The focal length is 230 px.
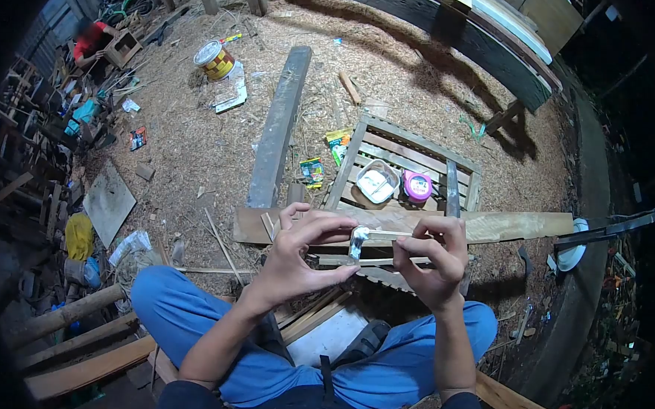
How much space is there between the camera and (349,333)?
2.062ft

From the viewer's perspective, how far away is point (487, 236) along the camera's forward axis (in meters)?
0.496

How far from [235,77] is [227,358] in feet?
4.218

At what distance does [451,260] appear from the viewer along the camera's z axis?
0.207m

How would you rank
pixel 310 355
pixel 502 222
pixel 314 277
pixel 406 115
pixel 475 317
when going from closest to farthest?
pixel 314 277 < pixel 475 317 < pixel 502 222 < pixel 310 355 < pixel 406 115

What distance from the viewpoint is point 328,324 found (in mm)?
632

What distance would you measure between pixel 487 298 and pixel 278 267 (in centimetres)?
115.1

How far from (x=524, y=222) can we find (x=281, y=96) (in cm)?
110.0

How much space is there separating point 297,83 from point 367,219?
2.689 ft

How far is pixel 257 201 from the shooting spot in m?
0.876

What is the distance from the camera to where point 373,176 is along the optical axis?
587 millimetres

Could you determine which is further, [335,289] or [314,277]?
[335,289]

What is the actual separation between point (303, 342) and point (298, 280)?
0.498m

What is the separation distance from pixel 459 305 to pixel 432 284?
74mm

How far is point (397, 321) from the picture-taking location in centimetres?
87.0

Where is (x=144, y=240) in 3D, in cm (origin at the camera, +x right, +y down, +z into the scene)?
(-88.1, 16.8, 83.4)

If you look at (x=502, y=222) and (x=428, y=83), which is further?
(x=428, y=83)

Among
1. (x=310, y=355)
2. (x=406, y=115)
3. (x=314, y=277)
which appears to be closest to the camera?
(x=314, y=277)

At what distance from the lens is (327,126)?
1.028 metres

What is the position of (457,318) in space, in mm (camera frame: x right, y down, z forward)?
(176, 154, 247)

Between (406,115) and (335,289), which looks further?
(406,115)

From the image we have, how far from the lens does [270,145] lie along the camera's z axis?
3.021 feet

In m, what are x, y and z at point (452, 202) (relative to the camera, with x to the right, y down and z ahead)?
(0.312, -0.007, 0.511)
